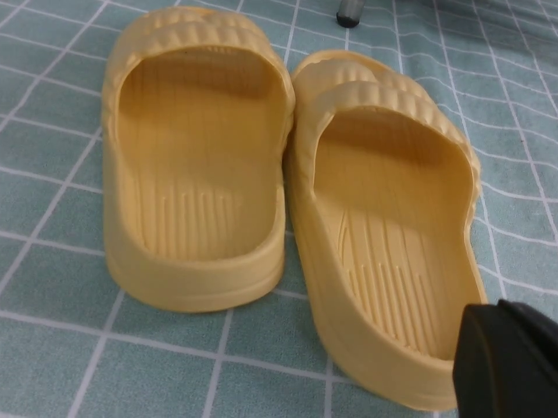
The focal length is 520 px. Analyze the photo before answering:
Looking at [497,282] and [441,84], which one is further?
[441,84]

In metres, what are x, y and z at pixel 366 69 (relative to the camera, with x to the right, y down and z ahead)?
(0.051, -0.081, 0.307)

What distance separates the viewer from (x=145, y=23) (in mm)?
299

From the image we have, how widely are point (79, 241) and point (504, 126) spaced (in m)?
0.31

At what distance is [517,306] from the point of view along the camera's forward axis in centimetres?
11.2

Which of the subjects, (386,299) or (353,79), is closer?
(386,299)

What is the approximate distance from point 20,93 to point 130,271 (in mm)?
161

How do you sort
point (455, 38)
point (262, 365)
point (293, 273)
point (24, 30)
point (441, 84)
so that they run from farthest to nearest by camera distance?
point (455, 38)
point (441, 84)
point (24, 30)
point (293, 273)
point (262, 365)

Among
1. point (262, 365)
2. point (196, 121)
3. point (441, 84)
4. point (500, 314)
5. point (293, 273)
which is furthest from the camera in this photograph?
point (441, 84)

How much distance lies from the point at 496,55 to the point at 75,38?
1.176ft

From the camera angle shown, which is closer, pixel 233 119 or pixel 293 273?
pixel 293 273

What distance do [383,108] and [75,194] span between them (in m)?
0.16

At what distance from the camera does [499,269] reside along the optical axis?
0.29 metres

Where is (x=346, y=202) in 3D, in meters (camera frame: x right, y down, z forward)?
(0.036, -0.004, 0.279)

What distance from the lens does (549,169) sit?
0.37 m

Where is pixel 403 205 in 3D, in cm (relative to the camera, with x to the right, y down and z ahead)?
(6.8, -0.2, 28.5)

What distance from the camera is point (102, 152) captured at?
0.951 ft

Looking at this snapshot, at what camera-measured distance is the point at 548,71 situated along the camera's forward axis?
48.3 centimetres

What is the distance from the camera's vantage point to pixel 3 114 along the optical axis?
0.970 ft

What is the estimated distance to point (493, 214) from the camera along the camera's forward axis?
0.32 m

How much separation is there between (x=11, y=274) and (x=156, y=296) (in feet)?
0.22

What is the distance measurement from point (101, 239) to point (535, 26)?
512mm

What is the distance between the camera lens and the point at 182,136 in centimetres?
29.0
